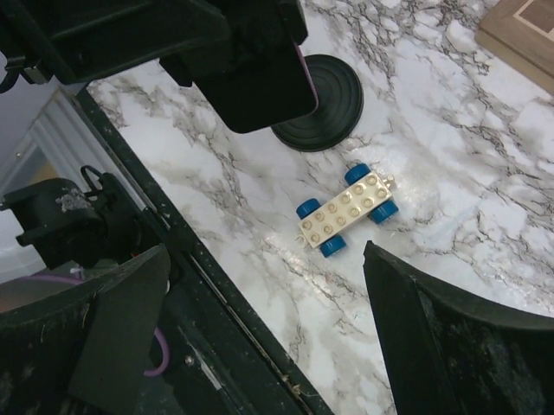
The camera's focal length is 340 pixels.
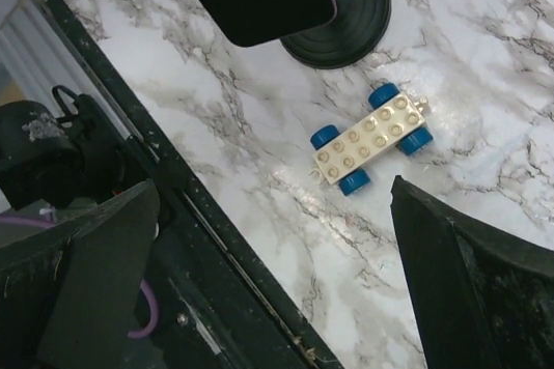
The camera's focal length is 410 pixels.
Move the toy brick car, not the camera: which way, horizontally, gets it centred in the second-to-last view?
Left

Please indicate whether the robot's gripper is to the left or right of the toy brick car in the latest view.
Left

